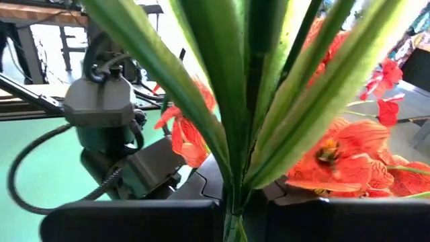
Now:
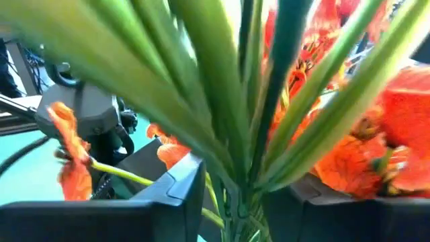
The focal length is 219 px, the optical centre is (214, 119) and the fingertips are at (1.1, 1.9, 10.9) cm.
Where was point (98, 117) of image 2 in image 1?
[117, 111]
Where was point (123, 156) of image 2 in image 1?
[132, 151]
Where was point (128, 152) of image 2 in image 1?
[138, 148]
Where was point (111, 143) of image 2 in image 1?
[123, 137]
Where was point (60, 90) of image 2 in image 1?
[85, 84]
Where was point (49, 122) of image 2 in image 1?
[74, 111]
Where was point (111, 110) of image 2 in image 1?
[129, 106]
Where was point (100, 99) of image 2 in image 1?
[120, 95]
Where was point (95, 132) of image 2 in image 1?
[113, 124]
